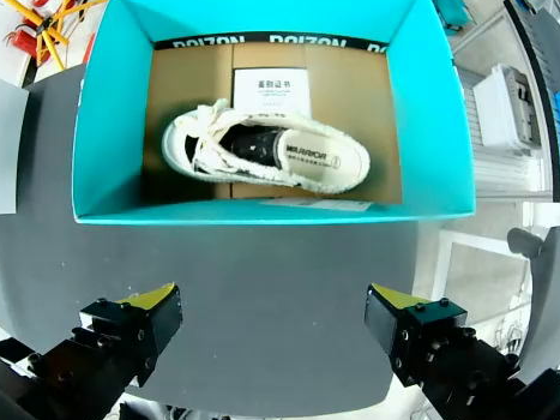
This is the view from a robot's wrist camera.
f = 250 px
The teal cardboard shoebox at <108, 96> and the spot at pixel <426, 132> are 394 mm apart.
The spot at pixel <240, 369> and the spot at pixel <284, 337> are 99 mm apart.
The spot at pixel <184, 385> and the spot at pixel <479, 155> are 1193 mm apart.
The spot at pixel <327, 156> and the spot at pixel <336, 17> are 202 mm apart.
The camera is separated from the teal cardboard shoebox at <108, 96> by 231 mm.
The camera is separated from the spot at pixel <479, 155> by 777 mm.
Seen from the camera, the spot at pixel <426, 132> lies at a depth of 271 mm.
